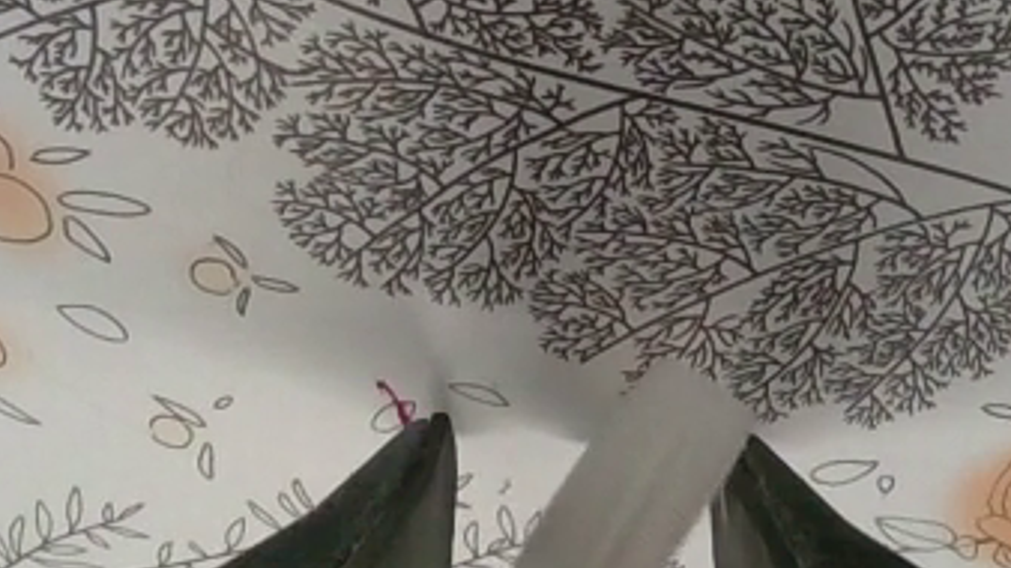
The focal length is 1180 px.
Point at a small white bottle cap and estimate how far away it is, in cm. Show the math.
Position in the image: (620, 500)
Edge pixels: (578, 462), (686, 532)
Size in pixels = √((686 − 578)² + (532 − 462)²) = 129 px
True size ≈ 1.5 cm
Depth = focal length × true size / size in pixels = 1180 × 1.5 / 129 = 13.7 cm
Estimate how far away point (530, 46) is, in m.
0.119
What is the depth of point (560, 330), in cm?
14.3
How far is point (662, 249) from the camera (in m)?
0.135
